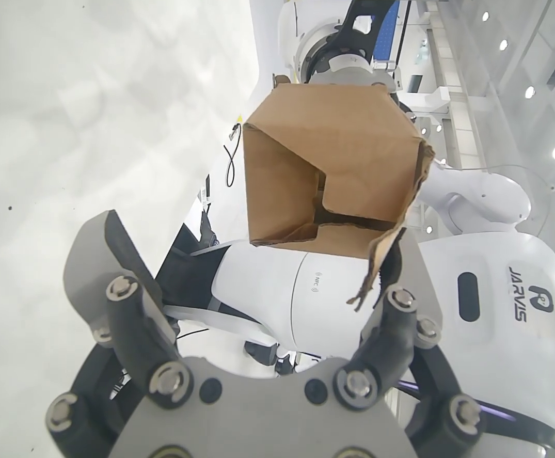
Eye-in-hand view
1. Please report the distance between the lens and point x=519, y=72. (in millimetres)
Around 3849 mm.
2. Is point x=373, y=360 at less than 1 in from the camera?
No.
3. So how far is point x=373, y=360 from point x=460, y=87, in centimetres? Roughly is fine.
Around 688 cm.
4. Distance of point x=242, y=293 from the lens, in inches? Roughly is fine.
Around 20 in.
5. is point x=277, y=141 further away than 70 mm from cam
Yes.
